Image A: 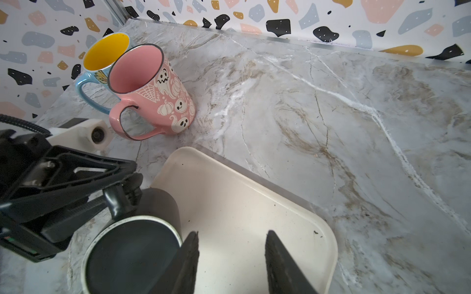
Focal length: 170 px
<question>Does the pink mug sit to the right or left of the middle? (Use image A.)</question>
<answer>Left.</answer>
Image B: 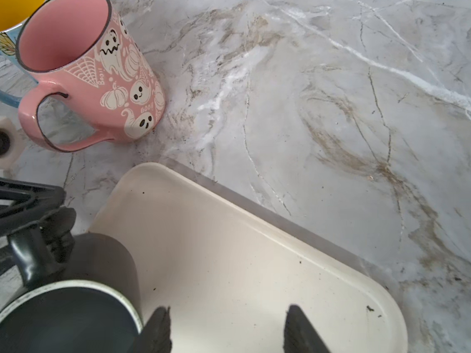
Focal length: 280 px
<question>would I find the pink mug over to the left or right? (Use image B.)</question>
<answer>Left.</answer>
